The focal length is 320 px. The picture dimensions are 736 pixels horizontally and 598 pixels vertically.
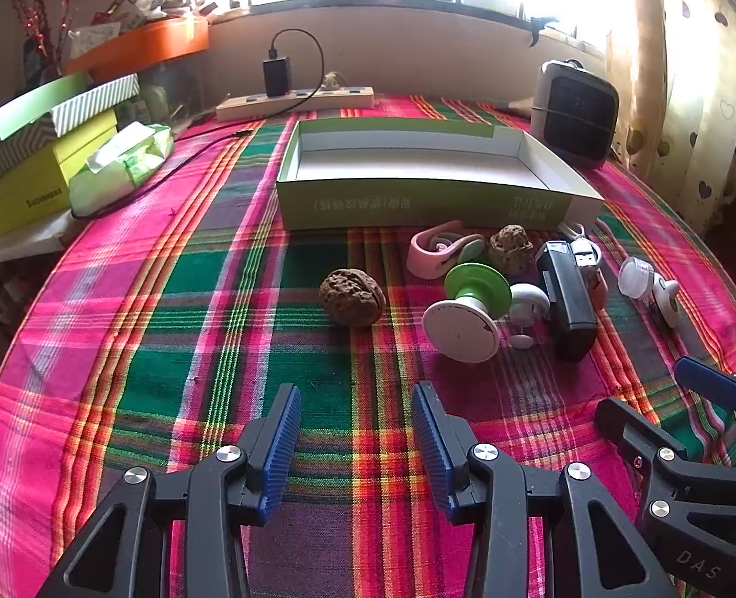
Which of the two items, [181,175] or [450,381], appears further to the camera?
[181,175]

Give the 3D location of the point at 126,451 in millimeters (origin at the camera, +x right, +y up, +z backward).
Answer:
(-105, -66, -100)

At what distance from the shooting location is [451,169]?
0.897 feet

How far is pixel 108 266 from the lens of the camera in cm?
18.2

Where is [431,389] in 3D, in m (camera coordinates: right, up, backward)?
(0.023, -0.032, -0.110)

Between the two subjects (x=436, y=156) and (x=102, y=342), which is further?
(x=436, y=156)

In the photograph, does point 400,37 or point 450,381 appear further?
point 400,37

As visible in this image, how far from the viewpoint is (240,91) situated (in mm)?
532

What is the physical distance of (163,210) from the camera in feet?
0.76

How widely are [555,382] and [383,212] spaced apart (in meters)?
0.14

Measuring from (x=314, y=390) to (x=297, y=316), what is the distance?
0.04 metres

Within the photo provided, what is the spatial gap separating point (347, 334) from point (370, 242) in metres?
0.07

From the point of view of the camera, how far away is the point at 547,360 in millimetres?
139

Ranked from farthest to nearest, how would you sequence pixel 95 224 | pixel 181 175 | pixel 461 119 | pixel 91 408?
1. pixel 461 119
2. pixel 181 175
3. pixel 95 224
4. pixel 91 408

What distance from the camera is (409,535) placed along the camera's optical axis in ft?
0.29

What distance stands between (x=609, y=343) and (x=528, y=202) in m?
0.11

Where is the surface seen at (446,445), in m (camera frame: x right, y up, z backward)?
(0.021, -0.039, -0.079)

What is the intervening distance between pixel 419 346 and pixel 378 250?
0.231 feet

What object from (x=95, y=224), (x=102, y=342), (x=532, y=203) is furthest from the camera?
(x=95, y=224)

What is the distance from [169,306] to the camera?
0.16 meters

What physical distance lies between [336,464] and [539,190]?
0.657 ft

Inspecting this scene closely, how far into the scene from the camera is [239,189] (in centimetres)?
24.8

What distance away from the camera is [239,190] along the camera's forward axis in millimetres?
247
